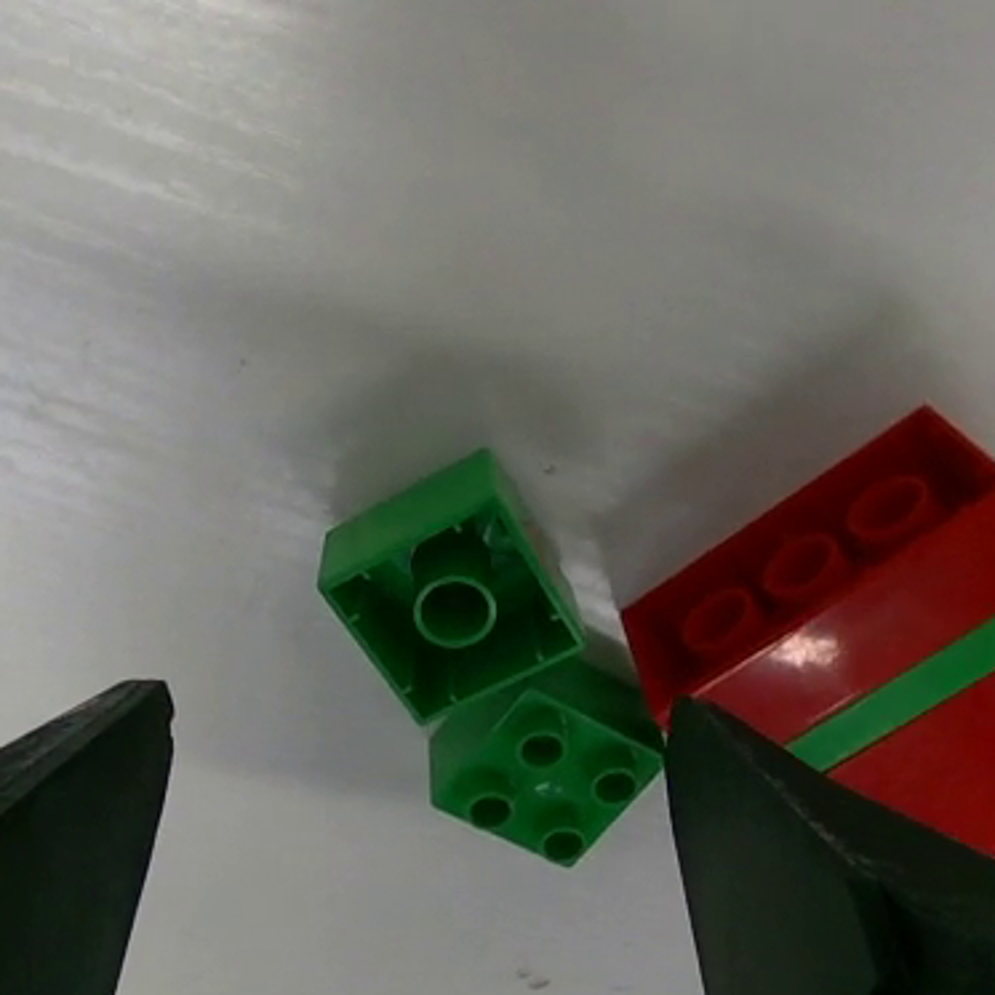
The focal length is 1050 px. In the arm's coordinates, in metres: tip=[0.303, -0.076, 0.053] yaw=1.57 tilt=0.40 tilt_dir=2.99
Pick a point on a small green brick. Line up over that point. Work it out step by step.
Small green brick: at (438, 580)
Where the gripper would land: (407, 635)
Error right in the picture: about 0.005 m
Error up in the picture: about 0.011 m
Picture right, in the arm's axes = (cos(yaw), sin(yaw)) = (cos(1.57), sin(1.57)) = (0.001, 1.000)
Picture up, in the arm's axes = (-sin(yaw), cos(yaw)) = (-1.000, 0.001)
Move = error right * picture right + error up * picture up = 0.005 * (0.001, 1.000) + 0.011 * (-1.000, 0.001) = (-0.011, 0.005) m
Goal = tip + move = (0.303, -0.076) + (-0.011, 0.005) = (0.292, -0.071) m
Length of the move = sqrt((-0.011)^2 + 0.005^2) = 0.012 m
Lined up before the move (within 0.02 m)? 0.012 < 0.02, so yes
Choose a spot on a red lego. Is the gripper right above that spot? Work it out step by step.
Red lego: at (918, 540)
Where the gripper would land: (407, 635)
Error right in the picture: about 0.075 m
Error up in the picture: about 0.020 m
Picture right, in the arm's axes = (cos(yaw), sin(yaw)) = (cos(1.57), sin(1.57)) = (0.001, 1.000)
Picture up, in the arm's axes = (-sin(yaw), cos(yaw)) = (-1.000, 0.001)
Move = error right * picture right + error up * picture up = 0.075 * (0.001, 1.000) + 0.020 * (-1.000, 0.001) = (-0.020, 0.075) m
Goal = tip + move = (0.303, -0.076) + (-0.020, 0.075) = (0.283, -0.001) m
Length of the move = sqrt((-0.020)^2 + 0.075^2) = 0.078 m
Lined up (within 0.02 m)? 0.078 >= 0.02, so no
